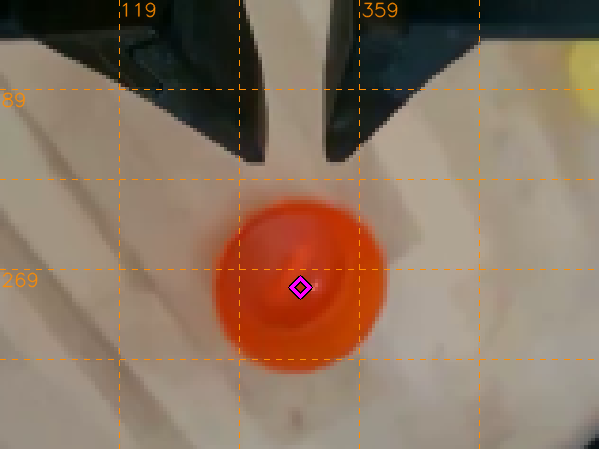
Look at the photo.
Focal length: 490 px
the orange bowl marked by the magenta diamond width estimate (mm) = 121
